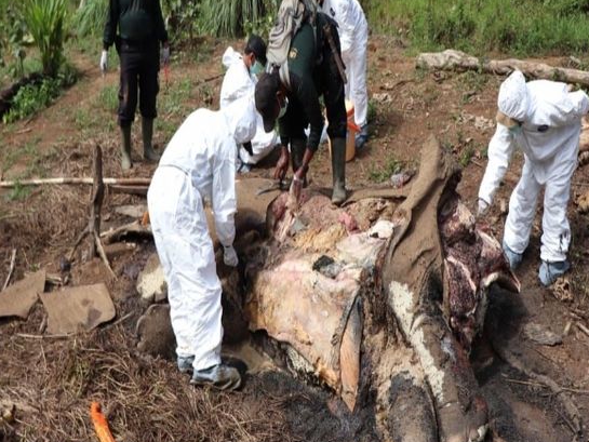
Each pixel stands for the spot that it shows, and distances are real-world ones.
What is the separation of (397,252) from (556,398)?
142 cm

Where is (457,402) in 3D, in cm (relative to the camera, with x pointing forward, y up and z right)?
(393, -96, 86)

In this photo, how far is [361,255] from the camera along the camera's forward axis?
447 centimetres

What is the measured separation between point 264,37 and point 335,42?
4763mm

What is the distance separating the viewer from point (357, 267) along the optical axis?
173 inches

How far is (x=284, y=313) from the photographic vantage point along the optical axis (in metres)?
4.52

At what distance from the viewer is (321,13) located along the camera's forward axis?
5297mm

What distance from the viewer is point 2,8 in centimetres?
1274

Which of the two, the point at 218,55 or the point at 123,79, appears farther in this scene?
the point at 218,55

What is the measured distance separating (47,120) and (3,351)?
457 cm

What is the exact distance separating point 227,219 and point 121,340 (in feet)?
3.51

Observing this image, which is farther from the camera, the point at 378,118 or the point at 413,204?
the point at 378,118

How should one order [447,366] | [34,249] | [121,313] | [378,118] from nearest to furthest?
1. [447,366]
2. [121,313]
3. [34,249]
4. [378,118]

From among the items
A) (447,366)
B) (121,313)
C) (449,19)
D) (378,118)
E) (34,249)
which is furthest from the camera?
(449,19)

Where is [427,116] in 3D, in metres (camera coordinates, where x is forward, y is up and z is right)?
(7.95, 1.11, 1.41)

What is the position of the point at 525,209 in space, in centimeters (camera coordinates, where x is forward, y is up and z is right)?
(563, 9, 174)

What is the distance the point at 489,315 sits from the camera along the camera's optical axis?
5.23m

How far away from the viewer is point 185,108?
8.67 metres

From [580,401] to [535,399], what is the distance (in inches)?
11.2

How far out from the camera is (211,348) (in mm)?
4387

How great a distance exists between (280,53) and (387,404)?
8.03 ft

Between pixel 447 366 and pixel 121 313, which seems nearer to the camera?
pixel 447 366

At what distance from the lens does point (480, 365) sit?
4.82 m
